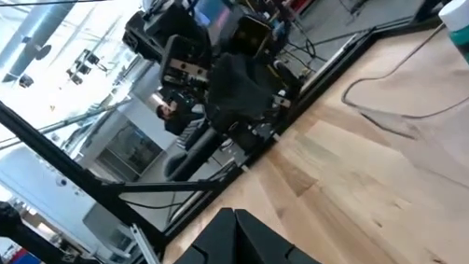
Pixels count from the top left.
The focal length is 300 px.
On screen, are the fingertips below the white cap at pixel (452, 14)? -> Yes.
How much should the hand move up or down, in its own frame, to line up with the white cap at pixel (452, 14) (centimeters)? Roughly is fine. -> You'd move 9 centimeters up.
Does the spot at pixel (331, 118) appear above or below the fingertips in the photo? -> In the photo, the spot at pixel (331, 118) is above the fingertips.
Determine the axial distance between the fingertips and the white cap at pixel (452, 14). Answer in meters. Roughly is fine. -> Around 0.23 meters forward.
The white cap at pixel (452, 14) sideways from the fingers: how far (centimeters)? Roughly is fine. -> My estimate is 23 centimeters right.
